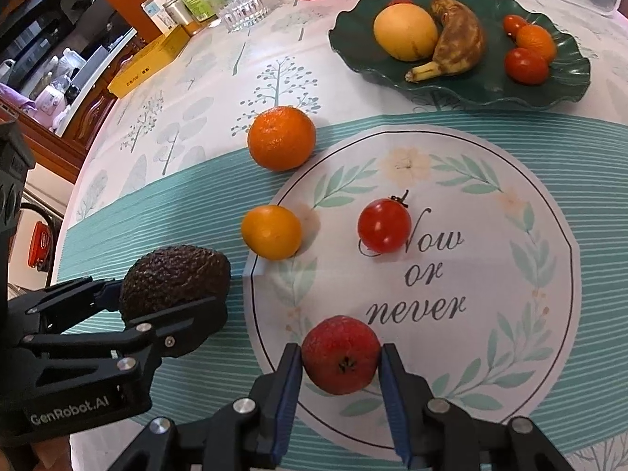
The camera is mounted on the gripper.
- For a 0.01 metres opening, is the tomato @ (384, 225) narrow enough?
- No
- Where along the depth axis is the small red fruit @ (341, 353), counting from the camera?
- 0.11 metres
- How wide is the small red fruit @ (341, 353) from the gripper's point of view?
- 0.03 metres
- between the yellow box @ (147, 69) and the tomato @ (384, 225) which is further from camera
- The yellow box
